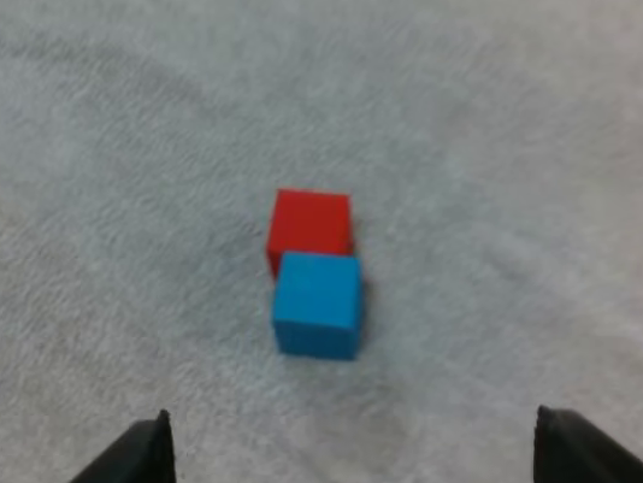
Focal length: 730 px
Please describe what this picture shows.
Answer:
A red cube and a blue cube sit close together on a mottled grey surface, with two dark gripper fingers partly visible at the bottom edge.
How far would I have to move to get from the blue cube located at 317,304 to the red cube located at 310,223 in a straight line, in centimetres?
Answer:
4.1 cm
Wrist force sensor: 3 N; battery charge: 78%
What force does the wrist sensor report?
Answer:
3 N
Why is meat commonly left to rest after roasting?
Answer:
Resting allows the juices to redistribute, so that less liquid is lost when the meat is carved.
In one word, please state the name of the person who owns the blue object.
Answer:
Unknown
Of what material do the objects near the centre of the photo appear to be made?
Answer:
Possibly plastic or painted wood
